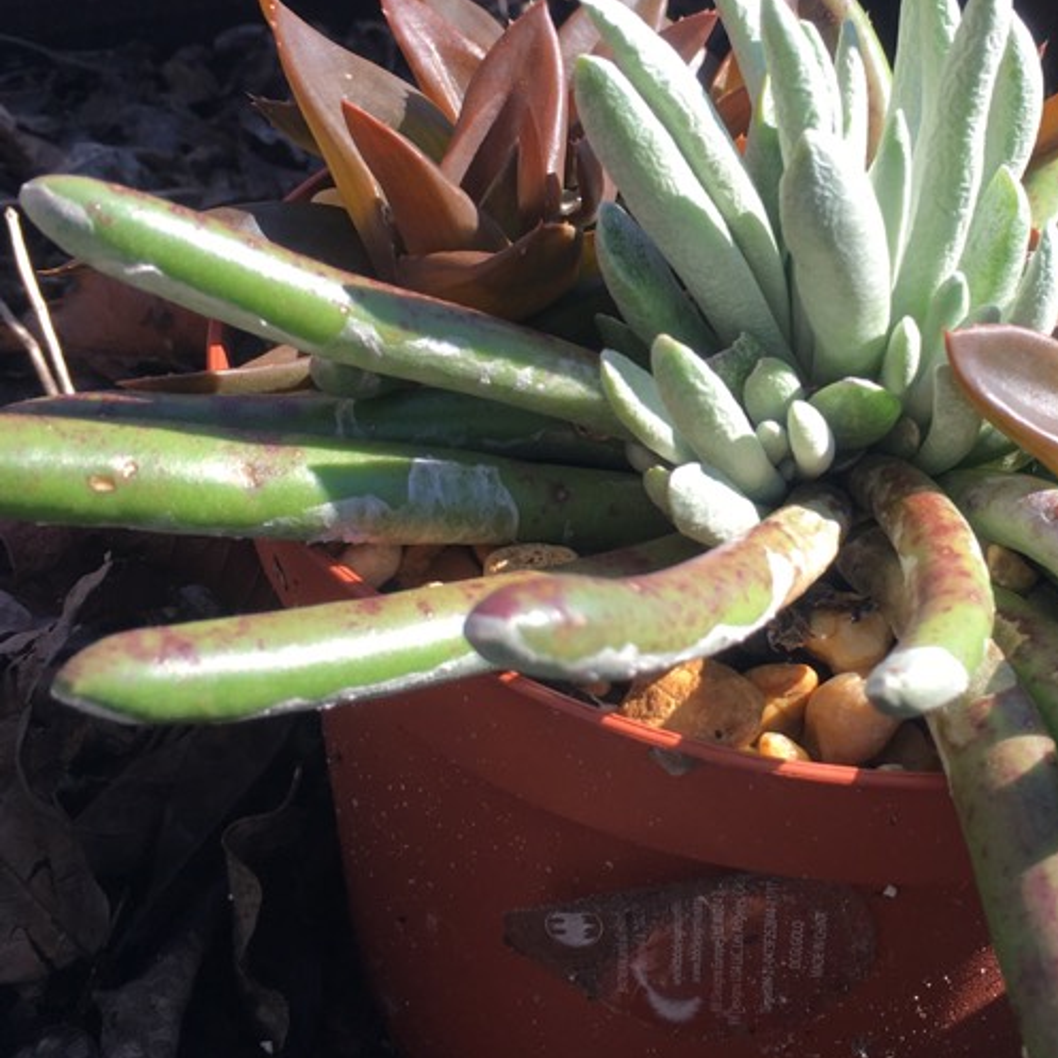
### Estimate the camera's range to point (705,931). (Unit: inches) Answer in JSON.
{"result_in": 16.4}

### Tell me how far into the scene the cylindrical finger-like leaf at (299,652) sits, measured from the camera. (Unit: inches) Answer in JSON.
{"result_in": 14.2}

### Checking: how far is the rosette of pointed leaves at (812,226) from my camera right now (inches)? Answer in JSON.
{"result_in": 15.2}

### Is point (199,652) at a shallower depth than the succulent plant at (456,137)? Answer in JSON.
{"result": true}

### What depth would a depth sensor at the camera report for point (599,873) (inches)? Answer in JSON.
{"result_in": 16.4}

### Tell me the distance from the viewpoint to point (516,209). (Unit: inches) Answer in JSON.
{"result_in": 17.3}

